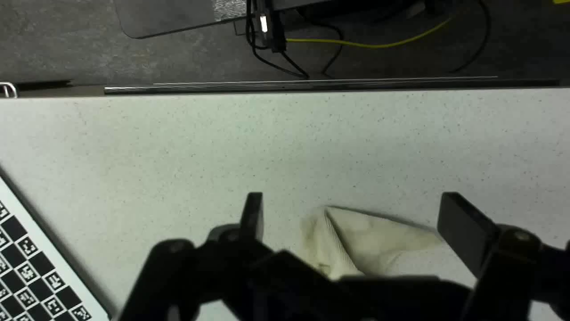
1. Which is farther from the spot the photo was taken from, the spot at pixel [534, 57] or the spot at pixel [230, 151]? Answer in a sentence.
Checking the spot at pixel [534, 57] against the spot at pixel [230, 151], the farther from the camera turns out to be the spot at pixel [534, 57].
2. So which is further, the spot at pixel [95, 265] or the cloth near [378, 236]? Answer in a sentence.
Between the spot at pixel [95, 265] and the cloth near [378, 236], the object deeper in the scene is the spot at pixel [95, 265].
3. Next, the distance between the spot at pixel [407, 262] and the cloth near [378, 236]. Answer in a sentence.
In the real scene, the spot at pixel [407, 262] and the cloth near [378, 236] are separated by 62 millimeters, point to point.
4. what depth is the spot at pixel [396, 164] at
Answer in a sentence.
The spot at pixel [396, 164] appears at a camera distance of 380 millimeters.
